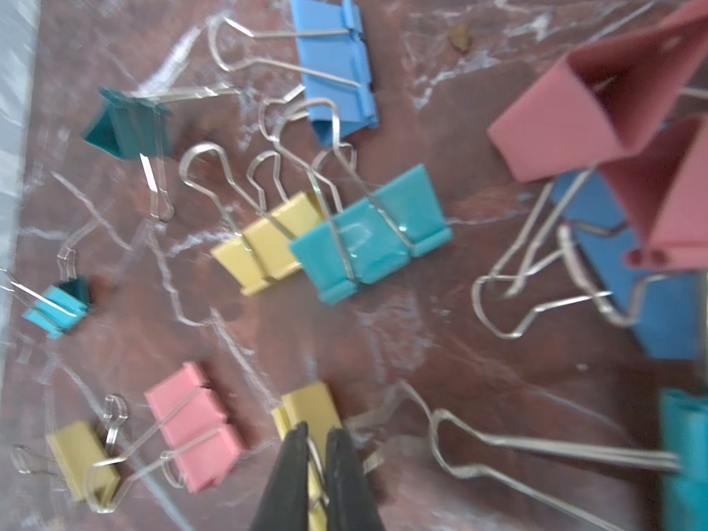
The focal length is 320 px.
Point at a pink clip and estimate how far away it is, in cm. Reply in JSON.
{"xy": [588, 115], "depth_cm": 5.7}
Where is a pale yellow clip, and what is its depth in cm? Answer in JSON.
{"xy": [307, 404], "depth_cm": 12.1}
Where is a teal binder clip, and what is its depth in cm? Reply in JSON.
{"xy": [392, 227], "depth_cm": 10.5}
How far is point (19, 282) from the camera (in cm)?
29.8
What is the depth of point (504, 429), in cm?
9.9
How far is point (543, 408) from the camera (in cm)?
9.4
